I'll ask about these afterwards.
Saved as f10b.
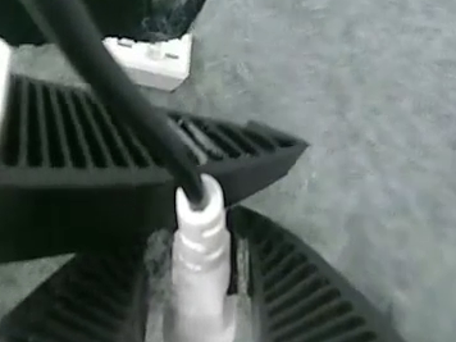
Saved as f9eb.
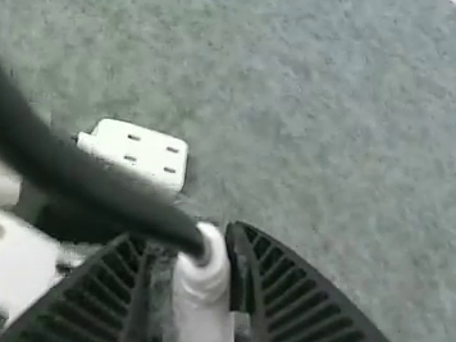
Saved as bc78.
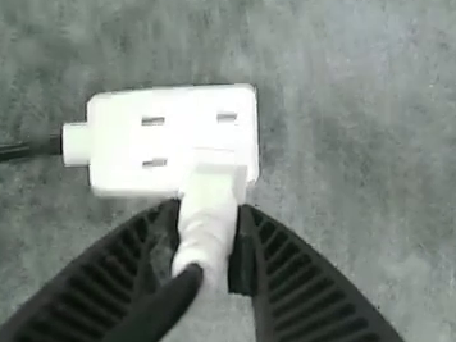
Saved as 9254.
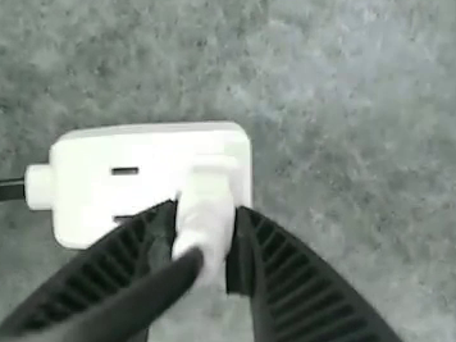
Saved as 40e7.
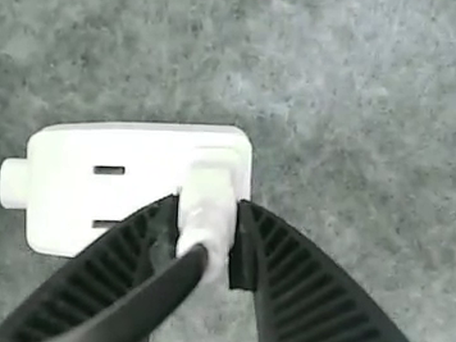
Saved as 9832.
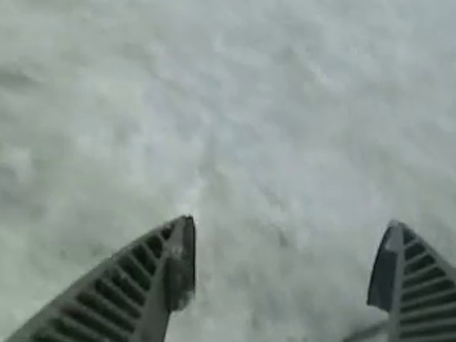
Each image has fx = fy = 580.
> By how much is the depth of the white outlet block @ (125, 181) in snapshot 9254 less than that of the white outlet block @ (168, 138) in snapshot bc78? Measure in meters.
0.025 meters
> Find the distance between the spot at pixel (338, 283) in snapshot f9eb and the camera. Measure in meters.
roughly 0.328 meters
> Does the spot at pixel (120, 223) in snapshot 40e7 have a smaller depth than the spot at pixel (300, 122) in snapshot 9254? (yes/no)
yes
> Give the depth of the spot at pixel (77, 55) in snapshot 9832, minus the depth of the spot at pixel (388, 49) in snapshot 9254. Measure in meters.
0.113 meters
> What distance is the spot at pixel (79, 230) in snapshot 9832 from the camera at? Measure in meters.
roughly 0.236 meters
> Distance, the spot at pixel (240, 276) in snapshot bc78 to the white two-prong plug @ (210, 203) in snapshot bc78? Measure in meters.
roughly 0.018 meters
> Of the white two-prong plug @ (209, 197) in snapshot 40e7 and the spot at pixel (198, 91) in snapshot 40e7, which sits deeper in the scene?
the spot at pixel (198, 91) in snapshot 40e7
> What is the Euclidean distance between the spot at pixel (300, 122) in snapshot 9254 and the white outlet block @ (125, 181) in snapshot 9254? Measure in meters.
roughly 0.050 meters
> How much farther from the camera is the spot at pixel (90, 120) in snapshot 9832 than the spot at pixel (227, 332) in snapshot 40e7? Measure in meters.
0.100 meters
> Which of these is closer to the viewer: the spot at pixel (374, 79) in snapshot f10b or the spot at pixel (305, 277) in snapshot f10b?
the spot at pixel (305, 277) in snapshot f10b
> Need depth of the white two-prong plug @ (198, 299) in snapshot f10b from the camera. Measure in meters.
roughly 0.118 meters
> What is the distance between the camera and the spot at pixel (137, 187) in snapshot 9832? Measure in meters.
roughly 0.247 meters
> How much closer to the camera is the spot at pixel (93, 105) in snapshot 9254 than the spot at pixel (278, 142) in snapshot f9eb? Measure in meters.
0.194 meters
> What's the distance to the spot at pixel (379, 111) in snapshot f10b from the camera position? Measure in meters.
roughly 0.298 meters
